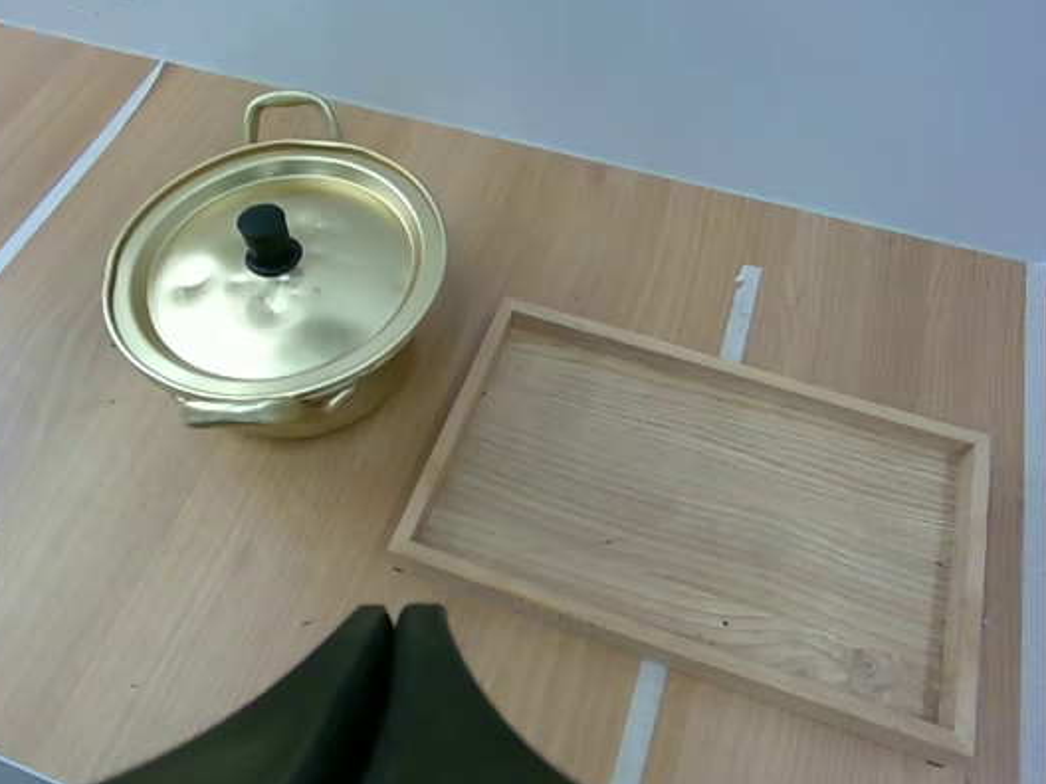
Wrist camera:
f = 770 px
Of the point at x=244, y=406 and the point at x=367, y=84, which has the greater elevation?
the point at x=244, y=406
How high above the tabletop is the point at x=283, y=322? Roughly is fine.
7 cm
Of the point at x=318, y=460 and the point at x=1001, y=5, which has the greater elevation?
the point at x=1001, y=5
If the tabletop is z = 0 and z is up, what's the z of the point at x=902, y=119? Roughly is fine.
8 cm
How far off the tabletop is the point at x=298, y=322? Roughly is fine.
7 cm
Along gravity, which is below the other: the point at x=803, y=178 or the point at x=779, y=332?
the point at x=779, y=332
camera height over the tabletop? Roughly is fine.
36 cm
